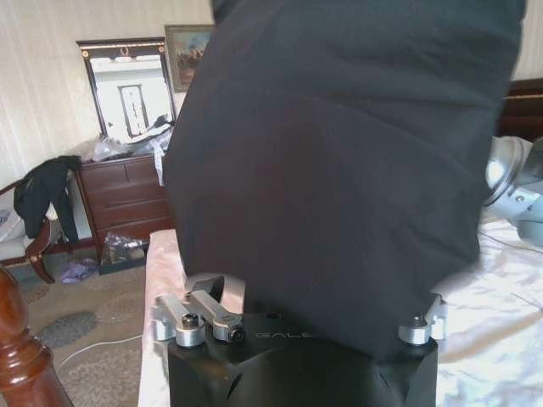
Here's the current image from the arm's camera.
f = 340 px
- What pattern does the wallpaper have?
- The wallpaper has faint vertical stripes.
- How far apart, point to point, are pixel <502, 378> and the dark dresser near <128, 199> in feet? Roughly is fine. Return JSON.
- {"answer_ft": 10}
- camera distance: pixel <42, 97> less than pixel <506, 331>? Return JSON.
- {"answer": false}
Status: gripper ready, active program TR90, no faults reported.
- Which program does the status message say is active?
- Program TR90
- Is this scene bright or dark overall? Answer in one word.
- Bright
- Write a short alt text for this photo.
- A dark piece of fabric hangs in front of a robot gripper in a bedroom.
